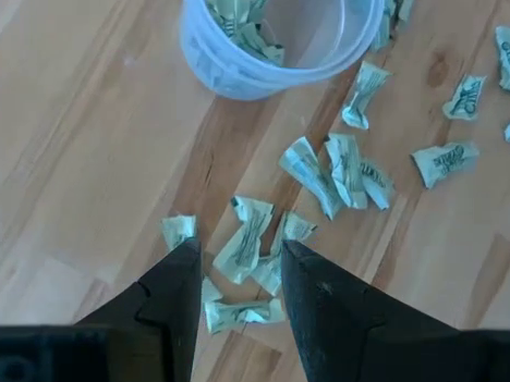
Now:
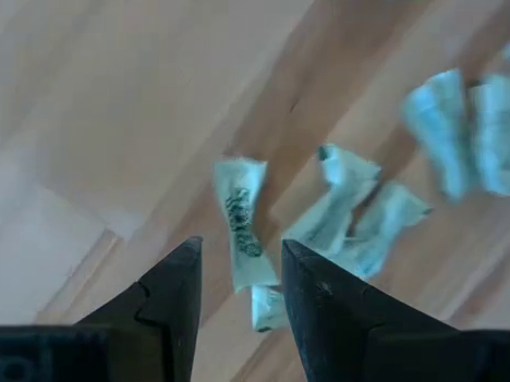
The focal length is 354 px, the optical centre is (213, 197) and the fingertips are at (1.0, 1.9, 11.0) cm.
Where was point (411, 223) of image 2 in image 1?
[303, 238]
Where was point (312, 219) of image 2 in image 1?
[232, 248]
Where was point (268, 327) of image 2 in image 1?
[220, 330]
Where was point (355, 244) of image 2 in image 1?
[269, 260]
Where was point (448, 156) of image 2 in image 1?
[318, 189]
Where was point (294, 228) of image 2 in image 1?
[219, 256]
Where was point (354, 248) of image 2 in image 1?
[270, 263]
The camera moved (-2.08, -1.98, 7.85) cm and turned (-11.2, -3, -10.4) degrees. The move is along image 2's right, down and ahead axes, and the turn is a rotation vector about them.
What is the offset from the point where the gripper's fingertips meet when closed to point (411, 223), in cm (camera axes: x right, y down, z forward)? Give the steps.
Same point in image 1: (303, 238)
Lens distortion: small
Without the rotation = (303, 238) rotated by (11.2, 3, 10.4) degrees = (319, 186)
Shift in x = 319 - 411 = -92 px
Pixels from centre = 319 - 213 = 106 px
Depth = (focal length * move right - pixels from centre * move ahead) / shift = (354 * (-2.08) - 106 * 7.85) / (-92) = (-736.32 - 832.1) / (-92) = -1568.42 / (-92) = 17.0 cm
Right of the camera = (x - centre x) * depth / focal length = (411 - 213) * 17.0 / 354 = 9.5 cm
Down from the camera = (y - centre y) * depth / focal length = (223 - 197) * 17.0 / 354 = 1.2 cm
Offset = (right, down, depth) - fingertips = (9.5, 1.2, 17.0) - (1.0, 1.9, 11.0) = (8.5, -0.7, 6.0) cm
Between the fingers? no
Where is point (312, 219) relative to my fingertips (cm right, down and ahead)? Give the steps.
Same point in image 1: (232, 248)
Lens distortion: small
Without the rotation = (232, 248) rotated by (11.2, 3, 10.4) degrees = (247, 183)
Shift in x = 247 - 312 = -65 px
Pixels from centre = 247 - 213 = 34 px
Depth = (focal length * move right - pixels from centre * move ahead) / shift = (354 * (-2.08) - 34 * 7.85) / (-65) = (-736.32 - 266.9) / (-65) = -1003.22 / (-65) = 15.4 cm
Right of the camera = (x - centre x) * depth / focal length = (312 - 213) * 15.4 / 354 = 4.3 cm
Down from the camera = (y - centre y) * depth / focal length = (219 - 197) * 15.4 / 354 = 1.0 cm
Offset = (right, down, depth) - fingertips = (4.3, 1.0, 15.4) - (1.0, 1.9, 11.0) = (3.3, -0.9, 4.4) cm
Between the fingers? no
